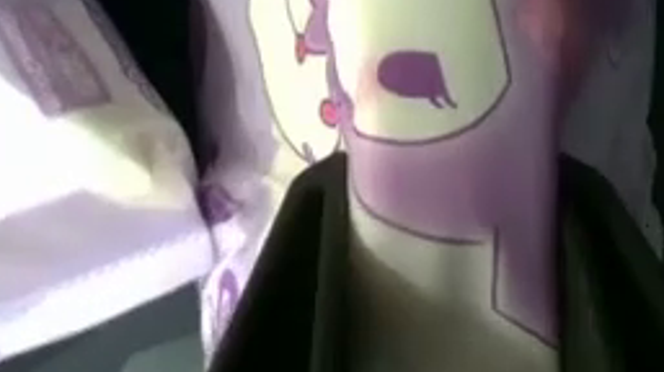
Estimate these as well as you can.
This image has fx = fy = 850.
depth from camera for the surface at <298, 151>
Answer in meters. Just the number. 0.146
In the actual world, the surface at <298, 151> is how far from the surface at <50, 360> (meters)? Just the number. 0.098
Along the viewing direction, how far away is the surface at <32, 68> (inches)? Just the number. 5.1
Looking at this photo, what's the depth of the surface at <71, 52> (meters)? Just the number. 0.135
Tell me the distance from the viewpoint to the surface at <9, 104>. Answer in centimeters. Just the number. 12.7
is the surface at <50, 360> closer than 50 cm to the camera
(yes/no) Yes
